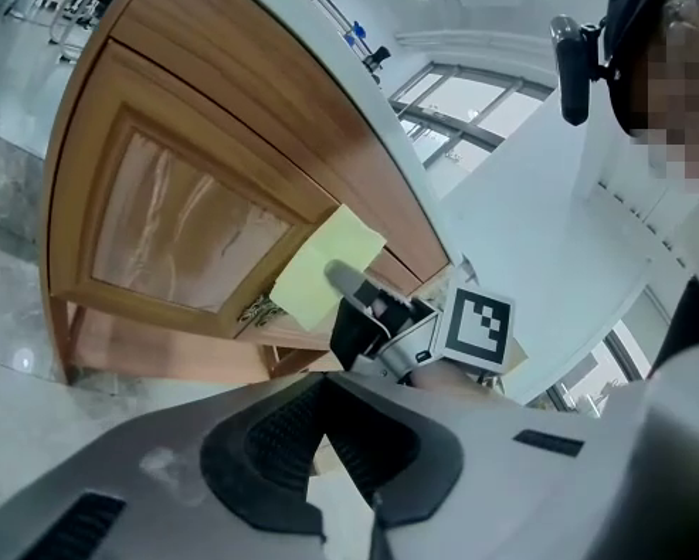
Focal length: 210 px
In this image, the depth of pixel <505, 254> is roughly 2116 mm.
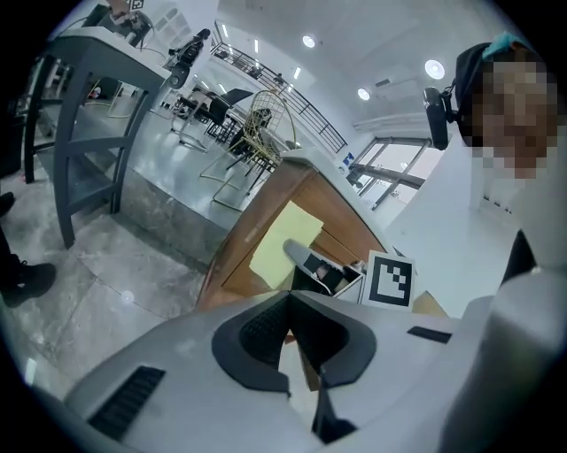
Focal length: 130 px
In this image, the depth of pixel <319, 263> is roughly 171 mm.
